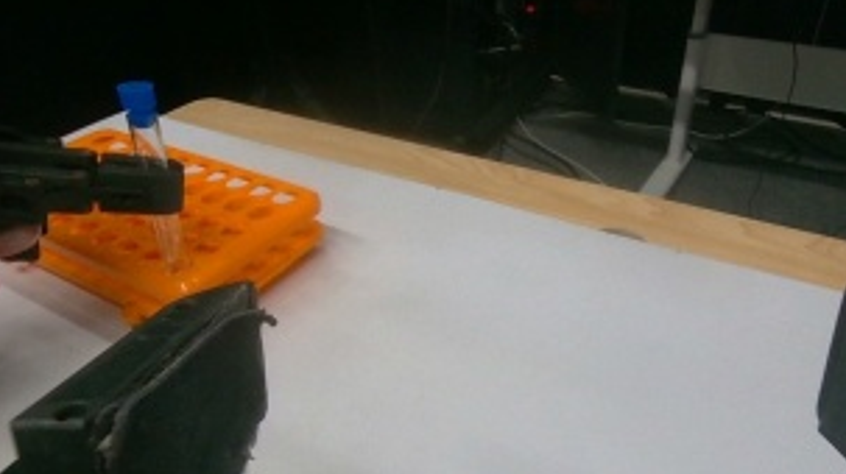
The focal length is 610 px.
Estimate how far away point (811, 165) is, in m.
1.796
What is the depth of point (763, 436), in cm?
30.5
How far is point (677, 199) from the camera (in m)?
1.676
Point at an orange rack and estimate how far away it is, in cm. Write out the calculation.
Pixel: (252, 227)
Opposite edges: (43, 265), (313, 193)
Size in pixels = sqrt((313 - 43)^2 + (265 - 193)^2) = 279 px
Real size: about 18.9 cm
Depth = focal length * real size / size in pixels = 610 * 18.9 / 279 = 41.3 cm
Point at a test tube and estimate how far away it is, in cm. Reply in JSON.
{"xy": [138, 90], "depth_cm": 29.7}
